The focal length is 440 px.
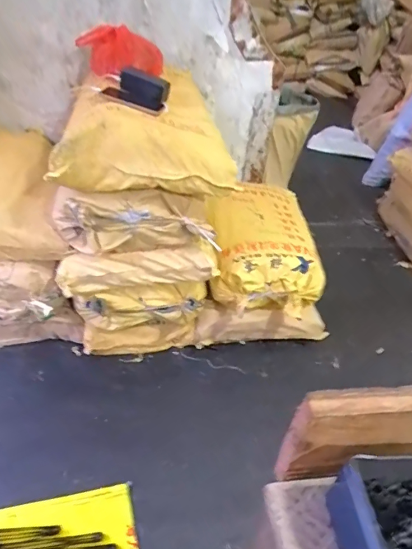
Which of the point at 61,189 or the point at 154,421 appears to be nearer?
the point at 61,189

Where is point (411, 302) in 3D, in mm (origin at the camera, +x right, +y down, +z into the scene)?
(946, 130, 2011)

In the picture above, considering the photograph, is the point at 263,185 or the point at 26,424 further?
the point at 263,185

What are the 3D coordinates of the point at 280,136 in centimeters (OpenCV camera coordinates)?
(32.5, -60.7, 191.4)

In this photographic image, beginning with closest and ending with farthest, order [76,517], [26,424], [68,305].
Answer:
[76,517] → [26,424] → [68,305]

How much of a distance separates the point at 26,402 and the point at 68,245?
450 mm

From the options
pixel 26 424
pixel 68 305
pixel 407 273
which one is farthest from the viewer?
pixel 407 273

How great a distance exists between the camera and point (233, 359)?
1540 mm

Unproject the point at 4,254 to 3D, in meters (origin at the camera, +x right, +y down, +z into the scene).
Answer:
(-0.540, -0.055, 1.169)

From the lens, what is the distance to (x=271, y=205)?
1.653 meters

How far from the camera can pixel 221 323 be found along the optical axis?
4.783ft

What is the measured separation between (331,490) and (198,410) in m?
0.974

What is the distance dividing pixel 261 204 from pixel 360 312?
0.792 meters

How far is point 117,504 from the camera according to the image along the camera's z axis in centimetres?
106.9

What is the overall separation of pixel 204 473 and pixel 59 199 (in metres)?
0.815

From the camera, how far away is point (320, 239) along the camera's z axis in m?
2.120

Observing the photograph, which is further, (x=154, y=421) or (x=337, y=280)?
(x=337, y=280)

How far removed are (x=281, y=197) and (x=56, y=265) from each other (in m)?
0.913

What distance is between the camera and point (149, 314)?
138.8cm

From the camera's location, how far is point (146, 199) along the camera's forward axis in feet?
3.770

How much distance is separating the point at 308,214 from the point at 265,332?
0.966 metres

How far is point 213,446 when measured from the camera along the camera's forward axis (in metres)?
1.235

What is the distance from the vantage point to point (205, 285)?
1.384 m
